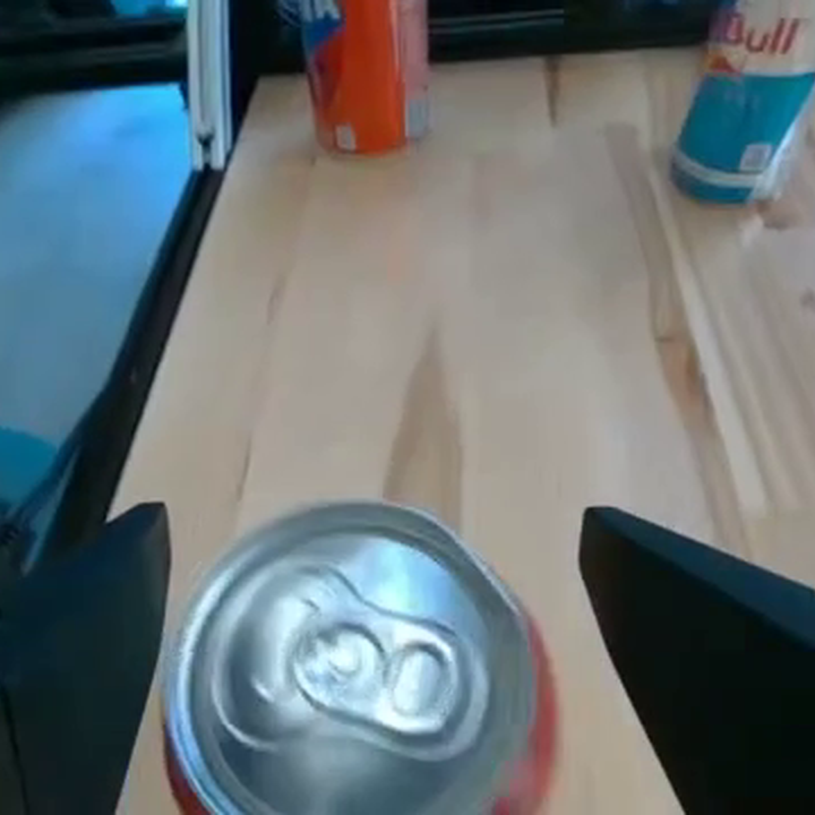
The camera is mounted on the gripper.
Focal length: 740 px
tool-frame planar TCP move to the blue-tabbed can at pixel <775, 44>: Right by 16.8 centimeters and up by 9.0 centimeters
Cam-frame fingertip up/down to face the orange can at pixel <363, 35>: Up
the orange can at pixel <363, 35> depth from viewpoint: 35.5 centimeters
